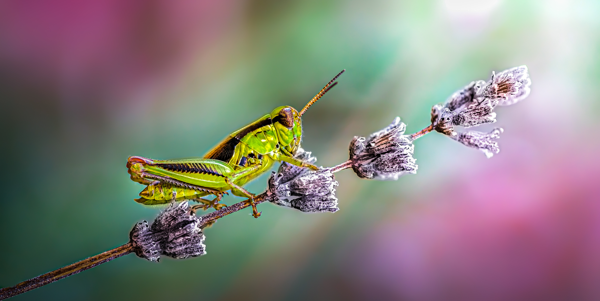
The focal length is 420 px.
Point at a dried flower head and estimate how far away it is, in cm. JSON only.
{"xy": [480, 107], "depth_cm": 4.3}
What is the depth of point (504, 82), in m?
0.043
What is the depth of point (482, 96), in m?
0.043
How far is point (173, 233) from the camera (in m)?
0.041
